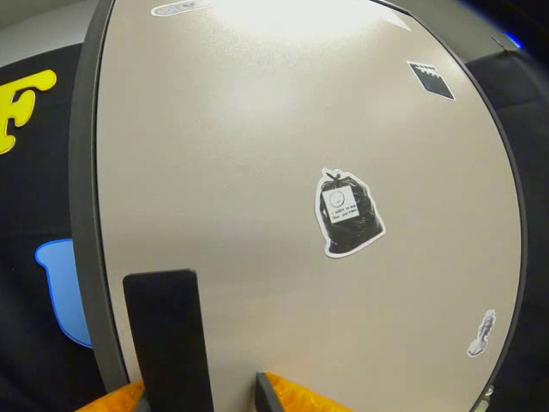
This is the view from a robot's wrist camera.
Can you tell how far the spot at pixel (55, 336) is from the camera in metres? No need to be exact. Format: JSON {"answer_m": 0.43}
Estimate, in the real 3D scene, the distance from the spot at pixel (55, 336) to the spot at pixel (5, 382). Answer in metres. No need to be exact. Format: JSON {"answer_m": 0.28}
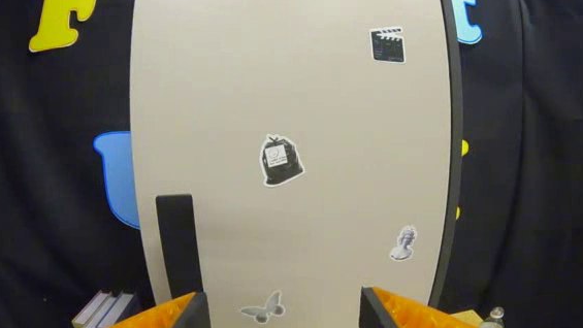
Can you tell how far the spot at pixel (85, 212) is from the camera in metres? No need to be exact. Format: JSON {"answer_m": 0.83}
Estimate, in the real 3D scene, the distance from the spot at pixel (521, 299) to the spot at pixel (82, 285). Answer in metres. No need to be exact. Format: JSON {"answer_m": 1.48}
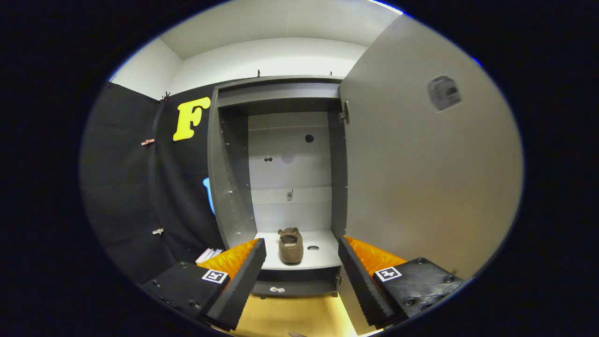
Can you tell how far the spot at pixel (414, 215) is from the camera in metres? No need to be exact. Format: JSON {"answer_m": 0.15}
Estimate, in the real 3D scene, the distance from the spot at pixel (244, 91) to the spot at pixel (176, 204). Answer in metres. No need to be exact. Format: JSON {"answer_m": 0.92}
